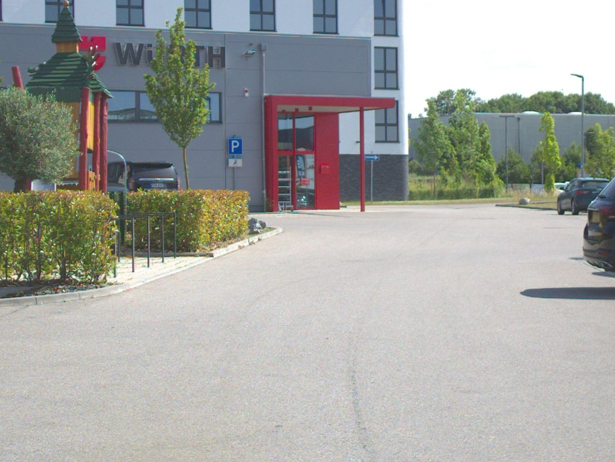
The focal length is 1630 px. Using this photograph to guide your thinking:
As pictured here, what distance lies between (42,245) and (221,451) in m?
11.7

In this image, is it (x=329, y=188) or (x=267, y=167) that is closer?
(x=267, y=167)

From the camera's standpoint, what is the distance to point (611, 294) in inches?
819

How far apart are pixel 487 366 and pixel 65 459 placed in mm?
5165

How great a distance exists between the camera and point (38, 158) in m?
27.2

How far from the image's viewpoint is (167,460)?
8749 millimetres

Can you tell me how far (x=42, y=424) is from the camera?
10071 millimetres

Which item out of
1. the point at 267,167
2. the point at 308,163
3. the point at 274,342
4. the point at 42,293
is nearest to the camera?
the point at 274,342

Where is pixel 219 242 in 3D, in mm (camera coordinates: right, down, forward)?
(-1646, 213, 30429)

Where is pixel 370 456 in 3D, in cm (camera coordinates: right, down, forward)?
(35, 125, 908)

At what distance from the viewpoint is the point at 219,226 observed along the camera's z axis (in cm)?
2971

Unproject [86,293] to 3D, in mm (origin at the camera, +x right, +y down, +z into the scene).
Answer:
(-2546, 713, 18698)

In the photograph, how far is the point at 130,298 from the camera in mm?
18936

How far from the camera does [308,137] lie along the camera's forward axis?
6643cm

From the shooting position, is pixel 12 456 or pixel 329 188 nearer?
pixel 12 456

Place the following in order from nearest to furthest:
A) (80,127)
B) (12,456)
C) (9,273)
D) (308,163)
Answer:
1. (12,456)
2. (9,273)
3. (80,127)
4. (308,163)

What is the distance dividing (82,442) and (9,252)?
11427 mm

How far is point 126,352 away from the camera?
14.0m

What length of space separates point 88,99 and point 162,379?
2210 cm

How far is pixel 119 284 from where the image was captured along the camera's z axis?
20.2 metres

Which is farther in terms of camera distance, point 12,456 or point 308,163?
point 308,163

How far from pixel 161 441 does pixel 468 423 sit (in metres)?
2.02

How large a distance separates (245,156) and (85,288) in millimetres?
41613
